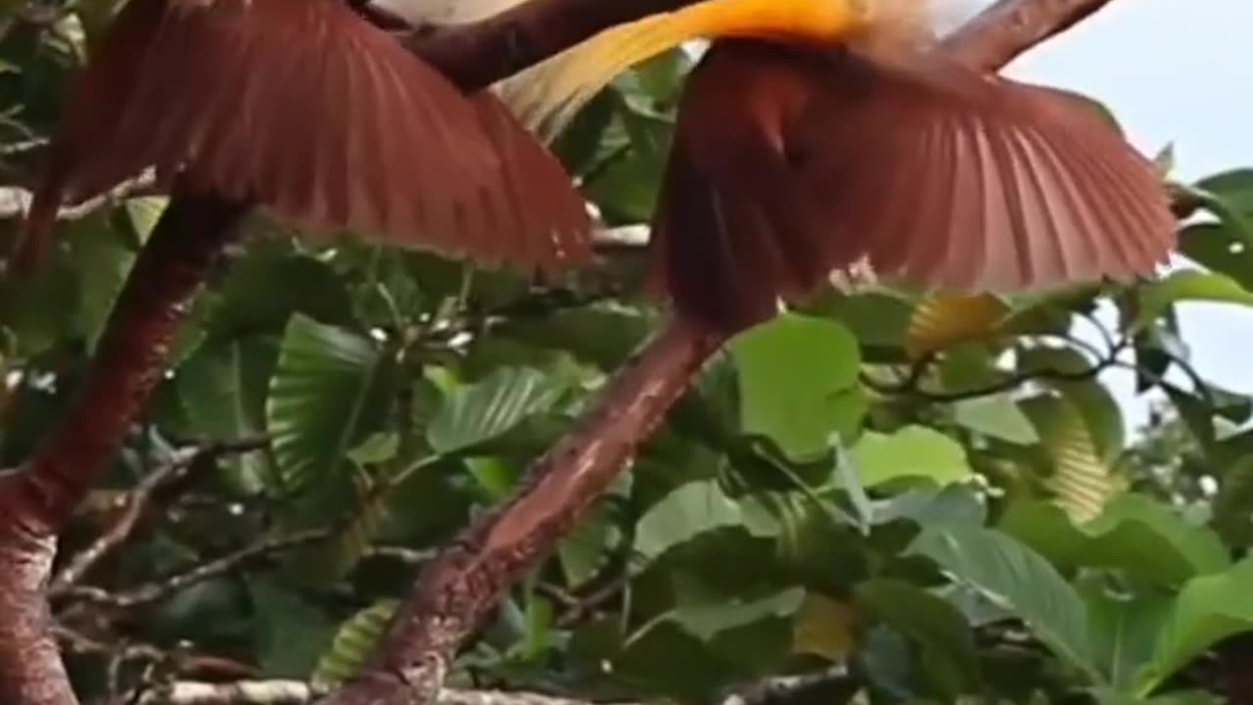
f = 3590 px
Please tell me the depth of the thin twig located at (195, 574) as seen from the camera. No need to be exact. about 189 centimeters
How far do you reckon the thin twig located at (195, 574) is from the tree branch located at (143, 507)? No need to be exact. about 8 centimeters
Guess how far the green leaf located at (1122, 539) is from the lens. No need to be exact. about 173 centimeters
